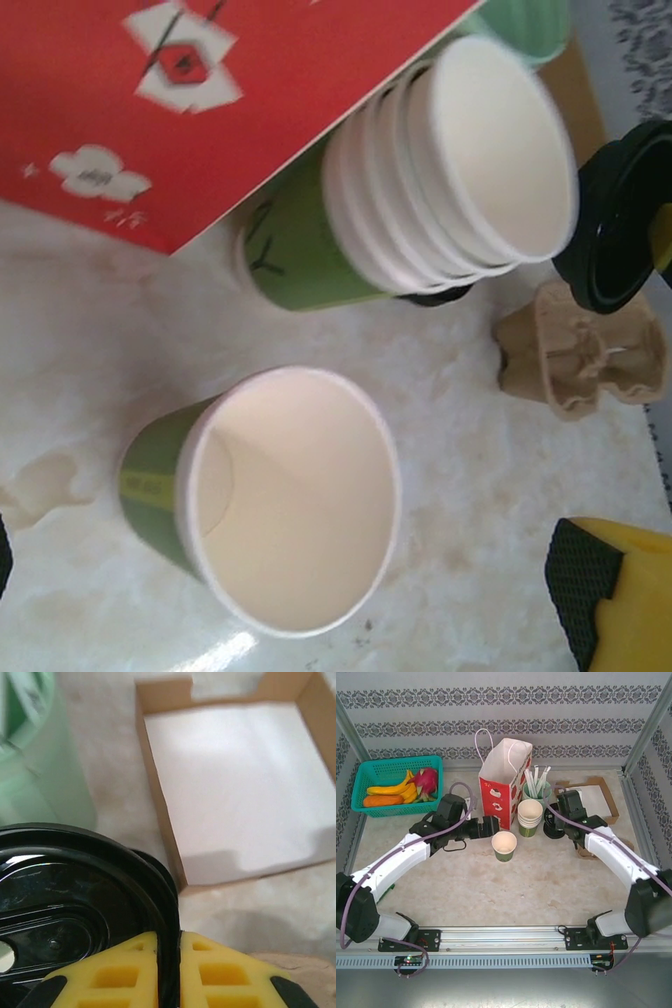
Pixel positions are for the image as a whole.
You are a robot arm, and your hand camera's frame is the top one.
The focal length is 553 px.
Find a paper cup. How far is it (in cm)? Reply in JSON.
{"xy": [290, 491], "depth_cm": 24.5}
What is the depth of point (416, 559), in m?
0.35
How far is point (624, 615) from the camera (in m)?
0.08
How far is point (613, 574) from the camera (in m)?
0.08
